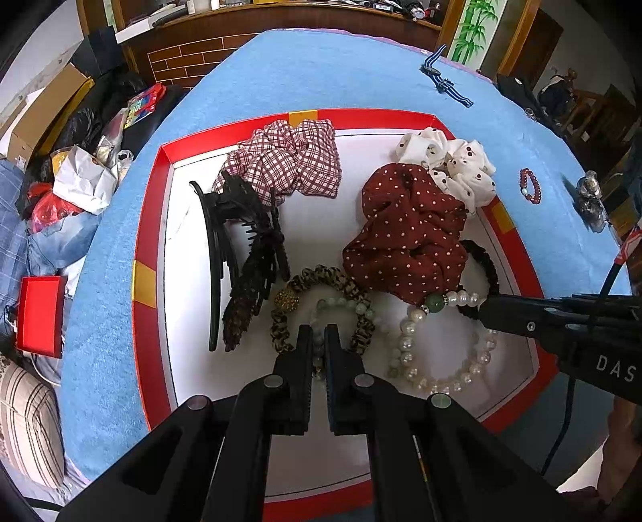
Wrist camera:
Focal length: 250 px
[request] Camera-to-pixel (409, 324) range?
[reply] It's about 13.6 cm away.
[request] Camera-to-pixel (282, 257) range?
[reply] It's about 13.5 cm away.
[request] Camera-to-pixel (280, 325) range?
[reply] It's about 12.8 cm away.
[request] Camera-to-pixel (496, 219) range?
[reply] It's about 16.5 cm away.
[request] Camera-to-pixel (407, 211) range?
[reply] It's about 12.7 cm away.
